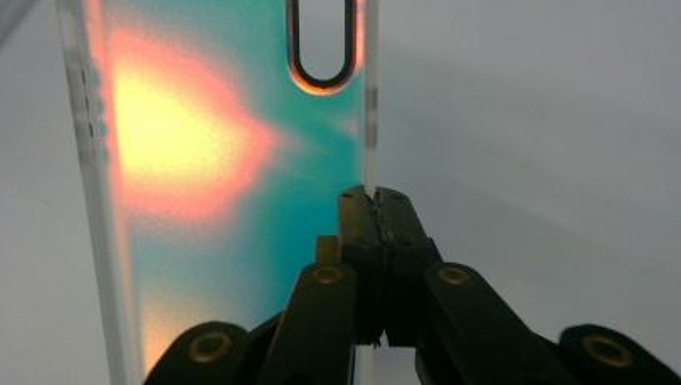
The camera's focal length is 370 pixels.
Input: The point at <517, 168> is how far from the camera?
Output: 17.5 cm
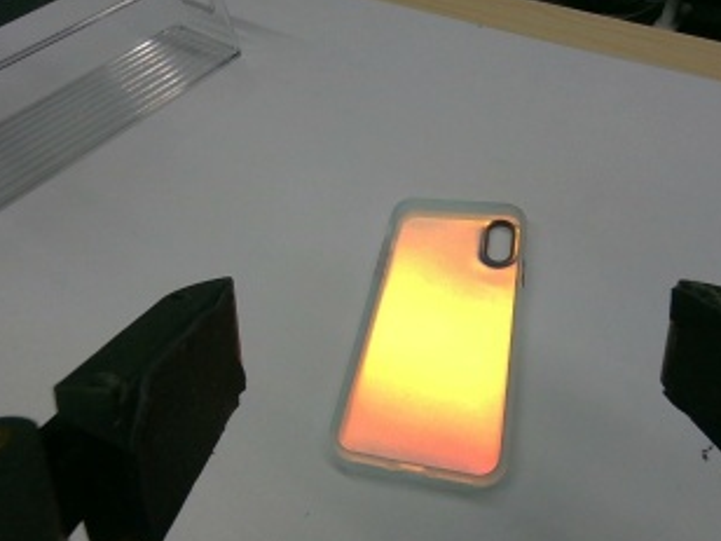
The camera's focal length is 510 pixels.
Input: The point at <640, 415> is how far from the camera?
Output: 20.2 cm
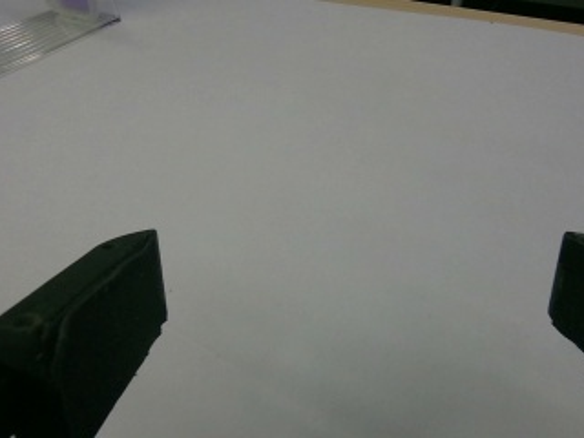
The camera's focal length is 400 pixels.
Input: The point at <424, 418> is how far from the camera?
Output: 14.2 cm
